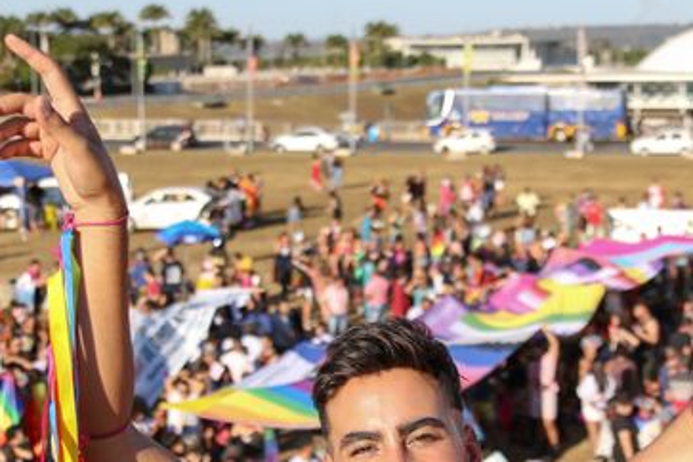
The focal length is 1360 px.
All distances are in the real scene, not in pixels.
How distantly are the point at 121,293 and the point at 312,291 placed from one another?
59.0 feet

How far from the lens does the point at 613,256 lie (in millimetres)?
16627

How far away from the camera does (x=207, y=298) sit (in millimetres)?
15911

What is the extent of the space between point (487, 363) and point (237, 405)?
2.38 meters

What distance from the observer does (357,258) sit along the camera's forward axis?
2088 centimetres

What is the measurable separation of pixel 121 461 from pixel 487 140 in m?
46.0

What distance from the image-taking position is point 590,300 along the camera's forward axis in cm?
1398

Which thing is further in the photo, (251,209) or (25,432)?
(251,209)

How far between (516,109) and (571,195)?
20.1m

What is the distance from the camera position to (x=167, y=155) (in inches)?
1951

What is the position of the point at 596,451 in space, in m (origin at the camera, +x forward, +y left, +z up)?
(12.64, -2.35, -2.07)

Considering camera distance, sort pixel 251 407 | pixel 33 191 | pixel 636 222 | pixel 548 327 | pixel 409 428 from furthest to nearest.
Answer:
pixel 33 191 → pixel 636 222 → pixel 548 327 → pixel 251 407 → pixel 409 428

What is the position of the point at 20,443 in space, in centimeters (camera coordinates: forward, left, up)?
(1143, 268, -175)

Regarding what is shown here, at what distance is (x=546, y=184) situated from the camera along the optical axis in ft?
128

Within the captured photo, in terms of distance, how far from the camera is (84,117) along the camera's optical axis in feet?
7.86

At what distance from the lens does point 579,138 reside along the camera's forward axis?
4842cm

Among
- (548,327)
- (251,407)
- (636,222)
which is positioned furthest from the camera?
(636,222)

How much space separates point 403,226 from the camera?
29207 millimetres

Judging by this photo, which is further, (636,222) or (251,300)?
(636,222)

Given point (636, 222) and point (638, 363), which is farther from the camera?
point (636, 222)

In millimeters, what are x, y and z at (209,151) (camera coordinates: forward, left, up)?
(51107, 5105, 2960)

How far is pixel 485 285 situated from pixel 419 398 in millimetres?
15421

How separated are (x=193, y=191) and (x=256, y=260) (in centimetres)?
386
